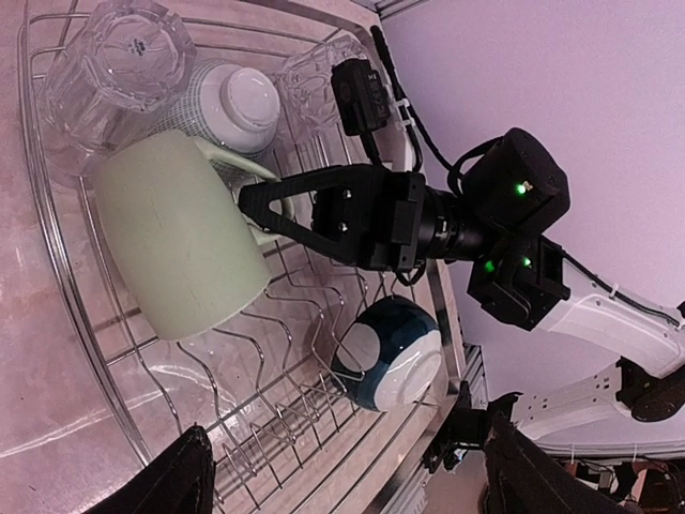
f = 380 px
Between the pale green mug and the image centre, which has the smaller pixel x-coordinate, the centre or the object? the object
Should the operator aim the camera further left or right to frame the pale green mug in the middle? left
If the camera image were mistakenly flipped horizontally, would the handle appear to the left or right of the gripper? right
